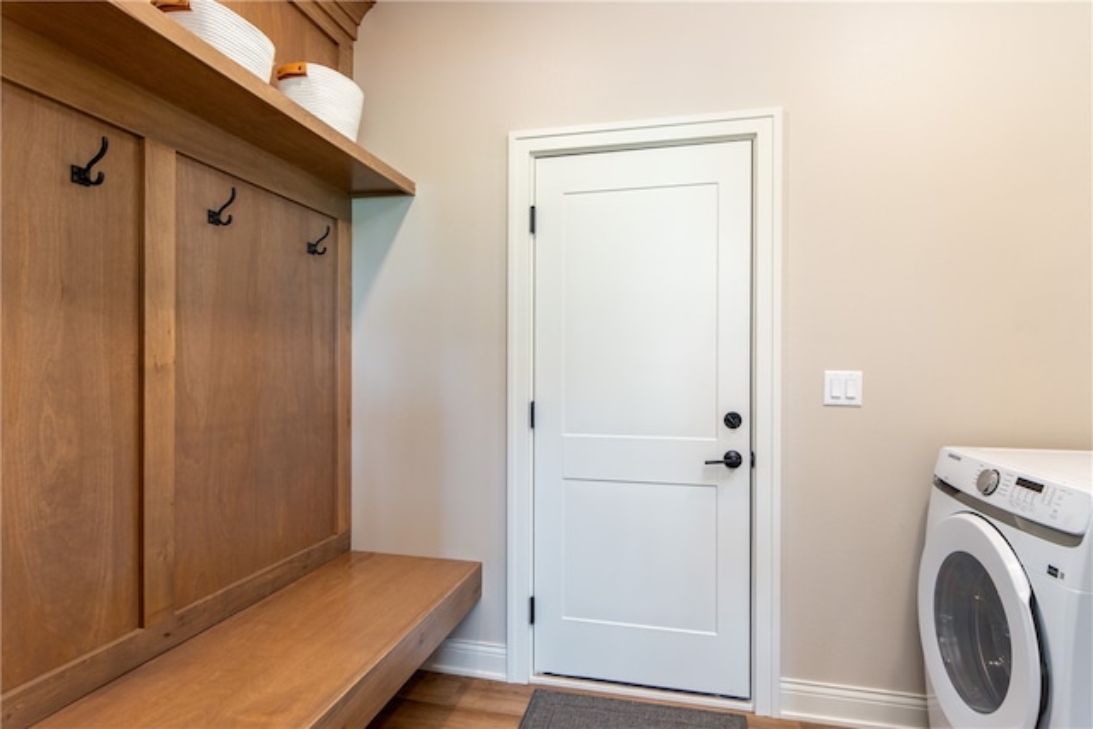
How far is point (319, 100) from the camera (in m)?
1.696
